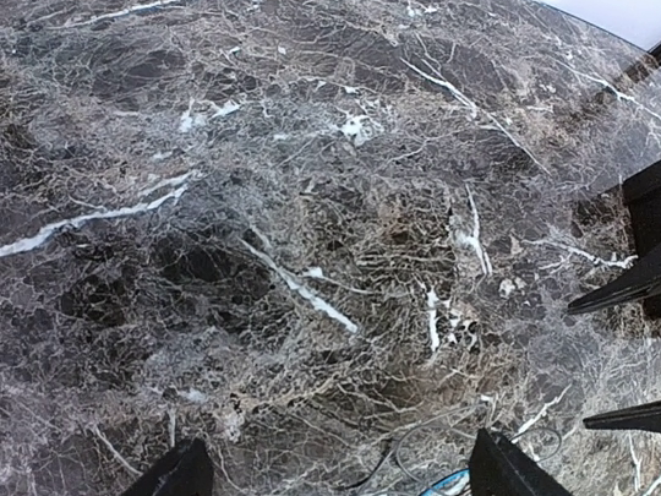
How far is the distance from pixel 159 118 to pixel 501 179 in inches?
10.33

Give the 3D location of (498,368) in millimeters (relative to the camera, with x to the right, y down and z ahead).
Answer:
(116, 83, 267)

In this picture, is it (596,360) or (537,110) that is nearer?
(596,360)

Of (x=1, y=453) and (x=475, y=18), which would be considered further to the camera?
(x=475, y=18)

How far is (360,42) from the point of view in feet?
1.06

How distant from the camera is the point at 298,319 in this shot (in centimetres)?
23.7

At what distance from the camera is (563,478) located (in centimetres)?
25.5

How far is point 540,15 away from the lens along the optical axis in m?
0.45

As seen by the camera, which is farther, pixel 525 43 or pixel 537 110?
pixel 525 43

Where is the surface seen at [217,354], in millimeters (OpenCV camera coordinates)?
(-61, 58, 217)

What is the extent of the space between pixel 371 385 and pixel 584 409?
192 mm

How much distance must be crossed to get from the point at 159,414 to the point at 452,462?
17.8cm

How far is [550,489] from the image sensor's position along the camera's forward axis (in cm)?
6.3

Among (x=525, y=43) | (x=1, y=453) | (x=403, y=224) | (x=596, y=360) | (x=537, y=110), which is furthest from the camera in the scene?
(x=525, y=43)

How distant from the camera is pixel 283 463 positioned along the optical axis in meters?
0.21

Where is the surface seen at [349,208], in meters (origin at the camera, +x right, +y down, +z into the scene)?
(0.012, -0.025, 0.269)

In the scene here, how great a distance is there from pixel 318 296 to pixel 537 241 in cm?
19.1

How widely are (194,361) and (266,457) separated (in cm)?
6.5

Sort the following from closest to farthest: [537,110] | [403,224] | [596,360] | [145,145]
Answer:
[145,145], [403,224], [596,360], [537,110]

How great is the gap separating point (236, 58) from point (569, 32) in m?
0.48

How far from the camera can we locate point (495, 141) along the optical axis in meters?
0.33

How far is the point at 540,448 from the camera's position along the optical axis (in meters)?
0.26

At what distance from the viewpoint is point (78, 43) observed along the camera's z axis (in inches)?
9.68
